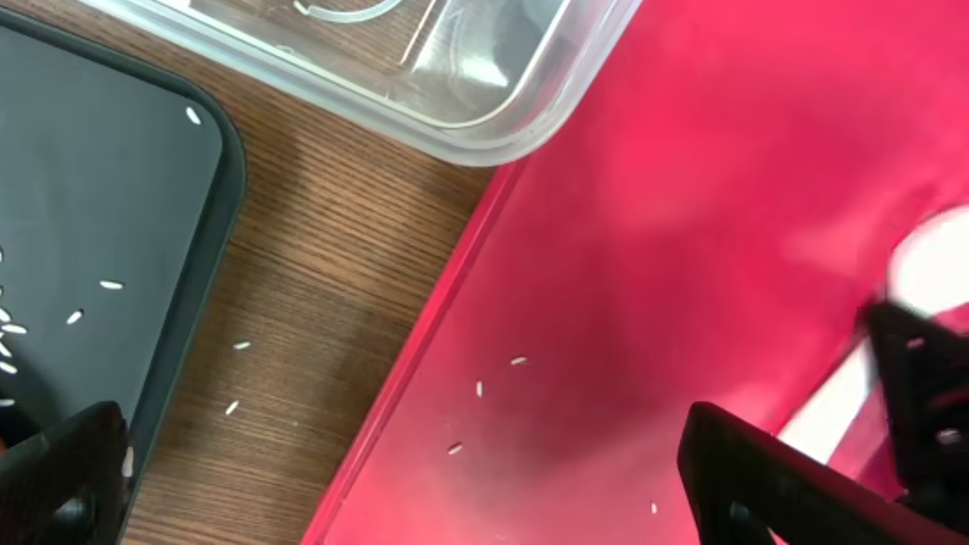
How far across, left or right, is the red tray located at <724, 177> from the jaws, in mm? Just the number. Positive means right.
131
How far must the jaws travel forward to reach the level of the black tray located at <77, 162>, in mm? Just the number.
102
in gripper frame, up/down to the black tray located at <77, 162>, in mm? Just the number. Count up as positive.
12
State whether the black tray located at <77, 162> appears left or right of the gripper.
left
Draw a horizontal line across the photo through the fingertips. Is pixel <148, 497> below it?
yes
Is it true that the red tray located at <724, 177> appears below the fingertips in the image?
no
